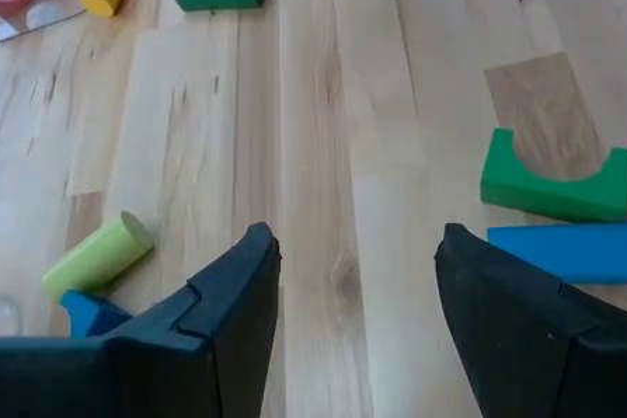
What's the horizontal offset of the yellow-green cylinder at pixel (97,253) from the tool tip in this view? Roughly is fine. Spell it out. fourteen centimetres left
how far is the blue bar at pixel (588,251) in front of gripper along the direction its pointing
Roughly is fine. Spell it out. eight centimetres
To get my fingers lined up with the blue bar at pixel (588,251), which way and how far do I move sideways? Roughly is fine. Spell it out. eleven centimetres right
